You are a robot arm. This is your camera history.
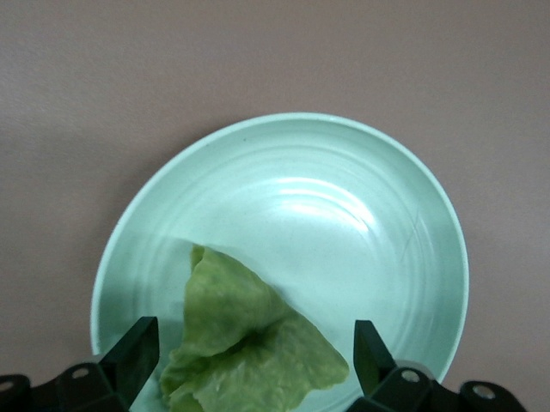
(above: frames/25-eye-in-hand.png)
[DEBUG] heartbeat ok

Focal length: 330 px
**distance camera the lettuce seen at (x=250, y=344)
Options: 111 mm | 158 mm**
158 mm

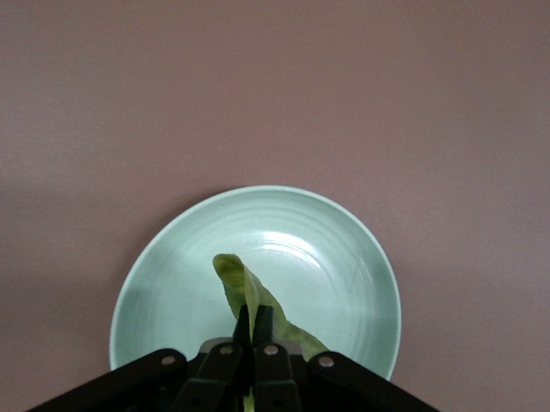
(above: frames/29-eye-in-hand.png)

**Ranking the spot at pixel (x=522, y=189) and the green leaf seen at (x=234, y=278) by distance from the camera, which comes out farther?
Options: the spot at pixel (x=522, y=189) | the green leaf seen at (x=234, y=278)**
the spot at pixel (x=522, y=189)

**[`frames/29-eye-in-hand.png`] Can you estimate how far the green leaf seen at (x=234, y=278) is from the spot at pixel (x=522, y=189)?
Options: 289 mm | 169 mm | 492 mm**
289 mm

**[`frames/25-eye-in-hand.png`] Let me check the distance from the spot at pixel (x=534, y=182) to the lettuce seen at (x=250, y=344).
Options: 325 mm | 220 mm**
220 mm

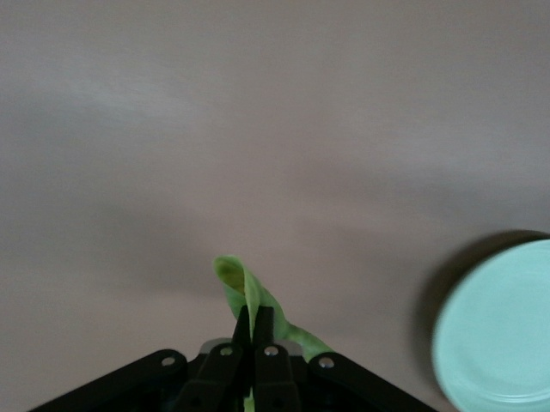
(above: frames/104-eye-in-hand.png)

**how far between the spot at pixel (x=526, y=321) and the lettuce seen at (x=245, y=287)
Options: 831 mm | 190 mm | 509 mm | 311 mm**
311 mm

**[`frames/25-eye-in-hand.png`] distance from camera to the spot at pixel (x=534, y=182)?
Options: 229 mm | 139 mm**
229 mm

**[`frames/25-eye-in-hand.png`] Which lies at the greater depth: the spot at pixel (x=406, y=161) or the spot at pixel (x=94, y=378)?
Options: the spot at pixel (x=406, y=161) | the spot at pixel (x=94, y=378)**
the spot at pixel (x=406, y=161)

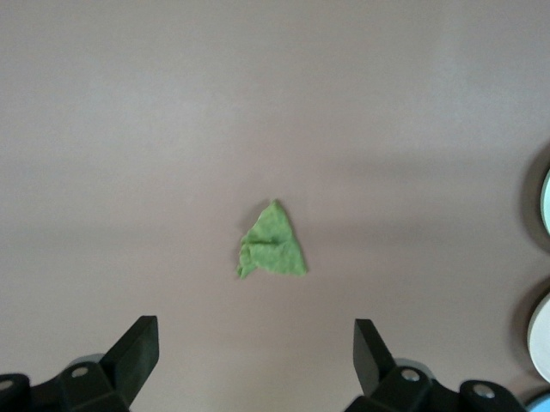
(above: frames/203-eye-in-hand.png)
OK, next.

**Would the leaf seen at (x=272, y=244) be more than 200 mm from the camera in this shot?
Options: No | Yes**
Yes

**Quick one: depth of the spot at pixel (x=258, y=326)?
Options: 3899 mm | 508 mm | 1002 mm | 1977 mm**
508 mm

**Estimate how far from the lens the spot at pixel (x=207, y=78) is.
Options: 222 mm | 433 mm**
433 mm

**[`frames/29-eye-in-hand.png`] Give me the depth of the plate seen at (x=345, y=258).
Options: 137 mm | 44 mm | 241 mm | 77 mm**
241 mm

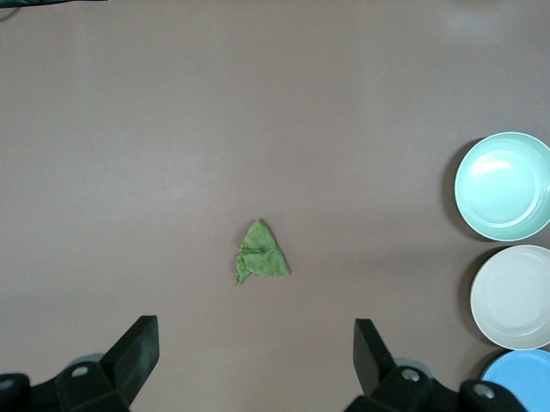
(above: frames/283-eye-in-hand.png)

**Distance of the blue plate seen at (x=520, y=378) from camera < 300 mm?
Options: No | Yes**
No

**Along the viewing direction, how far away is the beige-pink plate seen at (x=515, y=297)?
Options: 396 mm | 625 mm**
625 mm

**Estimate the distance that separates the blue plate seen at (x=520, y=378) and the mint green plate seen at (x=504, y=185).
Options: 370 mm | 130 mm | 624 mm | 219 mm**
370 mm

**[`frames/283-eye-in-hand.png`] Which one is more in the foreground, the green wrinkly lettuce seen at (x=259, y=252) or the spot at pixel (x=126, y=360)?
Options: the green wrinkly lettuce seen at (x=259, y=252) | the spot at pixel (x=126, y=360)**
the spot at pixel (x=126, y=360)

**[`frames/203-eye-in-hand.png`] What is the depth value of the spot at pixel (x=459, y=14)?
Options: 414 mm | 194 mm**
414 mm

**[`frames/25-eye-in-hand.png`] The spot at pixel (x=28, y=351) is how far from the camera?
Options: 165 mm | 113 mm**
165 mm

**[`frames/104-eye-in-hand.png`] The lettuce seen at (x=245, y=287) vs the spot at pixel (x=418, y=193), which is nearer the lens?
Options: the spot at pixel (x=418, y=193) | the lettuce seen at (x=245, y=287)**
the lettuce seen at (x=245, y=287)

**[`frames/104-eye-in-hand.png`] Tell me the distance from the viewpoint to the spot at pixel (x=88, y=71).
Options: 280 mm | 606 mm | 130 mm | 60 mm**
280 mm

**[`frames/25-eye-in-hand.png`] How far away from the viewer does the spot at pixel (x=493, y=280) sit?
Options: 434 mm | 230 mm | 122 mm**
230 mm

